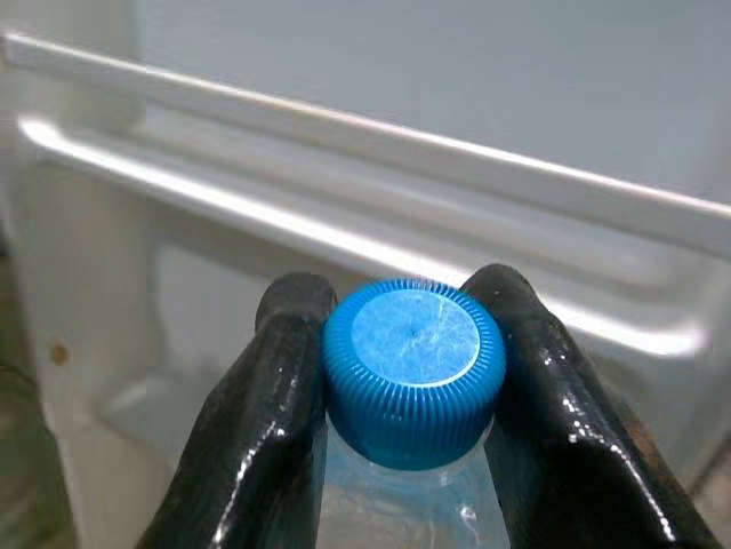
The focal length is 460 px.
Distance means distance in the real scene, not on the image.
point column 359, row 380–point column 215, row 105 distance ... 17.2 cm
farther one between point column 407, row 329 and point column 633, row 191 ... point column 633, row 191
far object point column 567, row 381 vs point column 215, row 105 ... point column 215, row 105
